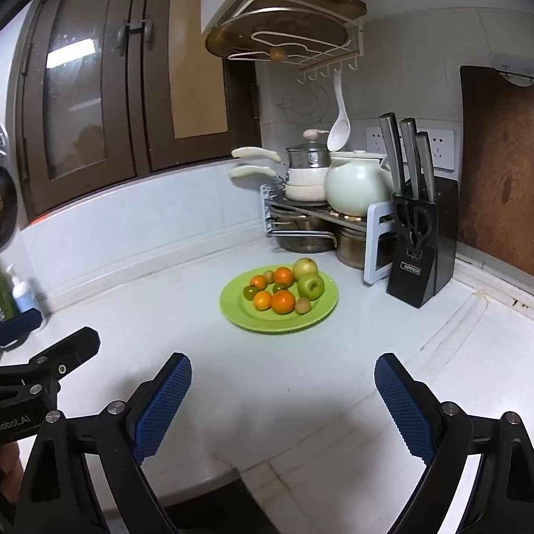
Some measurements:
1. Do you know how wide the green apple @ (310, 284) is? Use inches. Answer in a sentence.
The width across the green apple @ (310, 284) works out to 1.9 inches.
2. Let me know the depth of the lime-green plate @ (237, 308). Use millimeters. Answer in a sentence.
The z-distance from the camera to the lime-green plate @ (237, 308) is 450 millimeters.
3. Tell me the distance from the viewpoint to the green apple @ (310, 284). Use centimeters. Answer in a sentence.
From where the picture was taken, the green apple @ (310, 284) is about 44.7 centimeters away.
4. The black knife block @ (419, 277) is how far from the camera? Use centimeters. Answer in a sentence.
The camera is separated from the black knife block @ (419, 277) by 40.4 centimeters.
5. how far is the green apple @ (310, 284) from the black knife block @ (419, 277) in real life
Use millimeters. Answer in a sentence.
The distance from the black knife block @ (419, 277) to the green apple @ (310, 284) is 199 millimeters.
